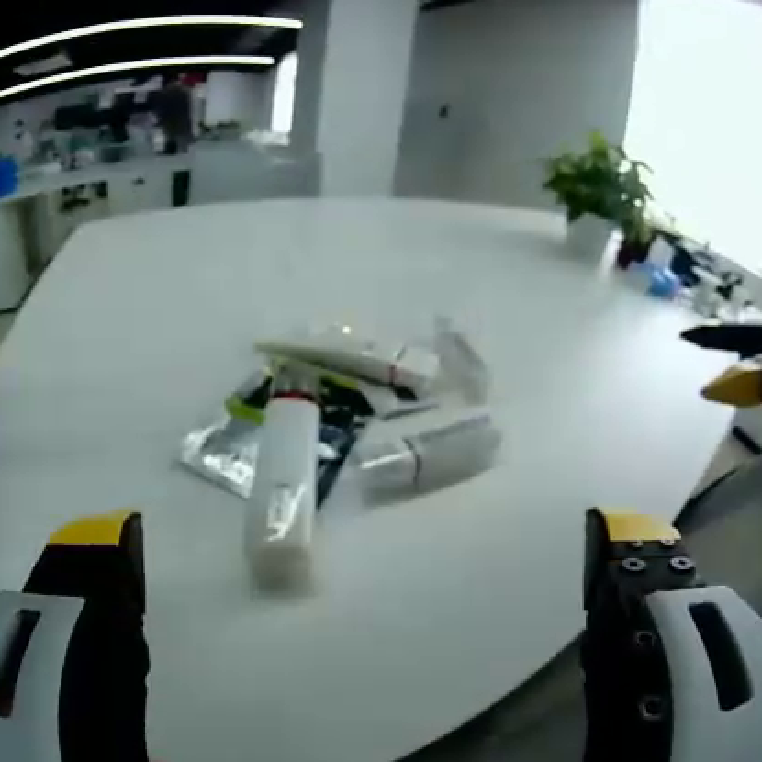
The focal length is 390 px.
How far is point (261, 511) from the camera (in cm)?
19.9
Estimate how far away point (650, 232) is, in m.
0.836
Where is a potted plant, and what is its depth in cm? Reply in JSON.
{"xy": [601, 190], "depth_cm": 81.5}
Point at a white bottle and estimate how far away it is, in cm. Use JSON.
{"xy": [280, 522], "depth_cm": 19.4}
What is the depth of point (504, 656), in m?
0.158
